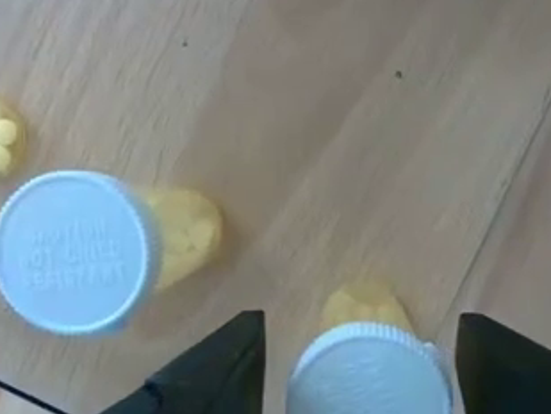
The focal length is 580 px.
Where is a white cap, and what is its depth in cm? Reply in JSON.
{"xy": [75, 236], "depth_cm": 9.1}
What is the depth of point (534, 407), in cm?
7.7
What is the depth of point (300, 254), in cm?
15.0
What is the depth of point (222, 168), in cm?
14.9
